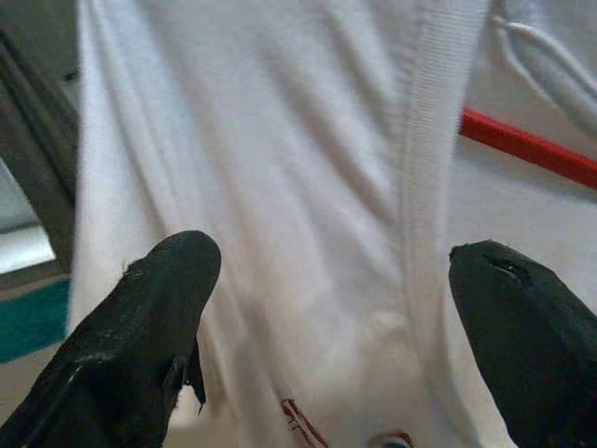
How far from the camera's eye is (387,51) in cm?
11.8

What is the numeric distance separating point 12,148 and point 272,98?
3.740ft

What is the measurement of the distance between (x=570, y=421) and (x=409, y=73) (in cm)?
9.6

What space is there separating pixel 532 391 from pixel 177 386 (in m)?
0.07

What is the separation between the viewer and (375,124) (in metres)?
0.12

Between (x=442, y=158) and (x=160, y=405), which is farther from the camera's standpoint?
(x=442, y=158)

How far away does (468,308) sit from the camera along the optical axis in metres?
0.09

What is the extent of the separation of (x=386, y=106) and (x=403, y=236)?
0.04m

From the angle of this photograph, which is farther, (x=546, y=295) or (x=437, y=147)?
(x=437, y=147)

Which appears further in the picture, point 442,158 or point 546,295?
point 442,158

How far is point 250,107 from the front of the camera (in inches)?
5.07

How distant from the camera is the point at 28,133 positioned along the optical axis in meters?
0.98

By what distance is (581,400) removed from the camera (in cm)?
6.0

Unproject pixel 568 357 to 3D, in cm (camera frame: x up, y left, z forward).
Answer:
(-2.2, -4.3, 6.2)

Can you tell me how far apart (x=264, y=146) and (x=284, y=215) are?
25mm

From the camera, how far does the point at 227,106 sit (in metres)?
0.13

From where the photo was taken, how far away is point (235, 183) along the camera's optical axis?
0.13 m

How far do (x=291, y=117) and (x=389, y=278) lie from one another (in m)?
0.07

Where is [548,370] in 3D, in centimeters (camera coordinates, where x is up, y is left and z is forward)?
(-2.6, -4.3, 6.6)

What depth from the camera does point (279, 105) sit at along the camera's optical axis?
0.13 meters

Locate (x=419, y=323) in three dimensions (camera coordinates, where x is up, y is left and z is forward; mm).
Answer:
(-35, -40, 132)
